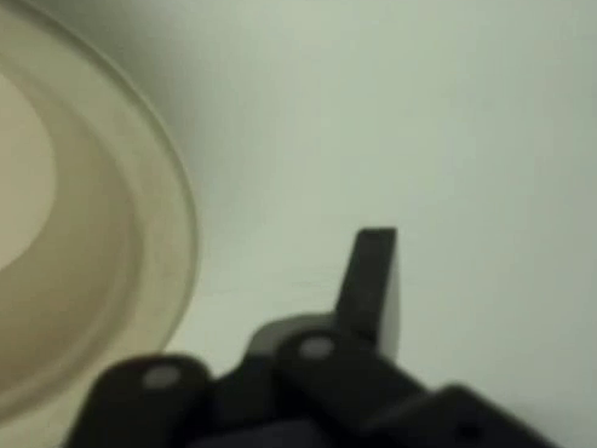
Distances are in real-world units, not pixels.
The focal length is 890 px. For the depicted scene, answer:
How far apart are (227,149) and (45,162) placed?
0.155 ft

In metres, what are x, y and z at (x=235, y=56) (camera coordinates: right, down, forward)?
(-0.016, -0.044, 0.238)

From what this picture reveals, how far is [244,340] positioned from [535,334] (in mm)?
107

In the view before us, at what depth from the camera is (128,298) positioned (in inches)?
9.62

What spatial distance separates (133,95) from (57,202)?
6.7 centimetres

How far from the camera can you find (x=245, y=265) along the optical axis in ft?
0.936

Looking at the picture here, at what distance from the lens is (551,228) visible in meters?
0.293

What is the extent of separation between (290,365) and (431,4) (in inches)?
5.72

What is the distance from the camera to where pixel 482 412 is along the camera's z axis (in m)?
0.096

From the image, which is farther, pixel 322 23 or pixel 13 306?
pixel 13 306

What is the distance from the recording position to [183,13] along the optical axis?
229 mm

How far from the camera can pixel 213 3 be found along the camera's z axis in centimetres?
22.8

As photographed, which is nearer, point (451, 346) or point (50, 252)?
point (50, 252)

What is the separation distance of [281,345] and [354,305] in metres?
0.015

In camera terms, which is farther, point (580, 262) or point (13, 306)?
point (580, 262)

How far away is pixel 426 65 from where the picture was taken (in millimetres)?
246

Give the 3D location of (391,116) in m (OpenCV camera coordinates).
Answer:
(0.027, -0.031, 0.256)

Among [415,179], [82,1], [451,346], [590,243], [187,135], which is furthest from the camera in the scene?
[451,346]

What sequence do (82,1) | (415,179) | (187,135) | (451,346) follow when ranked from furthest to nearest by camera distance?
(451,346), (415,179), (187,135), (82,1)

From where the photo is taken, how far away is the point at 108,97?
203 mm

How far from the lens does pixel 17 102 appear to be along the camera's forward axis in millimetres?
241

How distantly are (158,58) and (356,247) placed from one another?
0.109m

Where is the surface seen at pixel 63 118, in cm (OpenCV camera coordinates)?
(-5.8, -2.7, 23.9)
